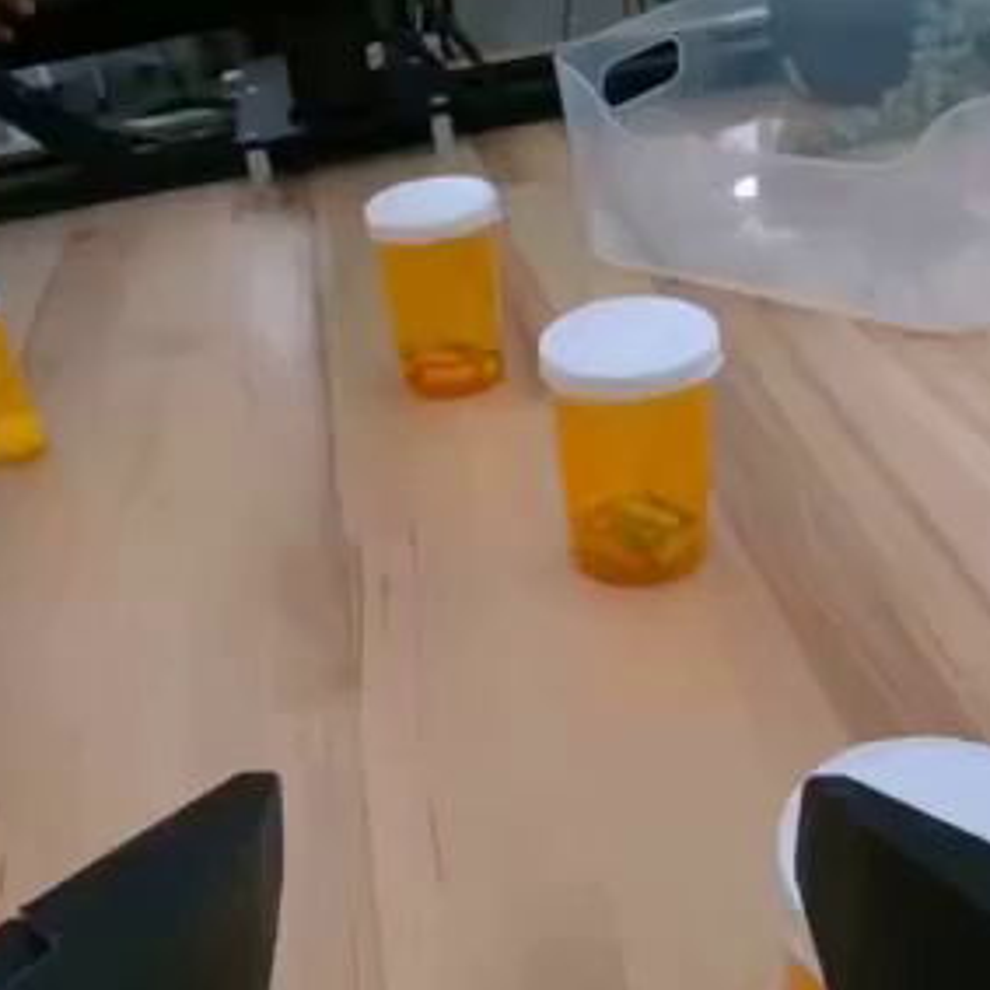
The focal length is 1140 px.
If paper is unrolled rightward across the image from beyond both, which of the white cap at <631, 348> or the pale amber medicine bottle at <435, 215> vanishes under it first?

the pale amber medicine bottle

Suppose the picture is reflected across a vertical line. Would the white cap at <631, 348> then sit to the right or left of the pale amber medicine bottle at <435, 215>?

left

